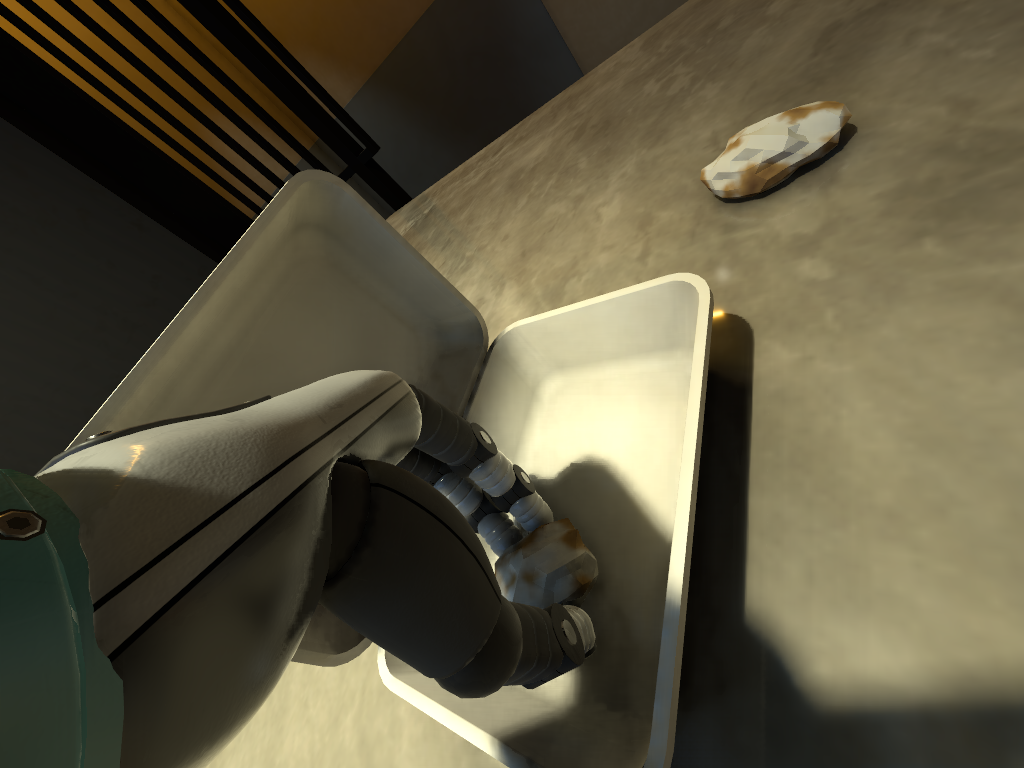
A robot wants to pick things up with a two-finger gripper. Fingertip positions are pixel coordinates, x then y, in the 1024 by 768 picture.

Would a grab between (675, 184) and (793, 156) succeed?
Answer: No

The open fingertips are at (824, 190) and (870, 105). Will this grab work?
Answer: No

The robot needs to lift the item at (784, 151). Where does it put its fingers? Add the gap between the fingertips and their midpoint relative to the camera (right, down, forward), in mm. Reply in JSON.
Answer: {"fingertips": [[689, 205], [875, 102]], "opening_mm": 88, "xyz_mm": [137, -118, 229]}

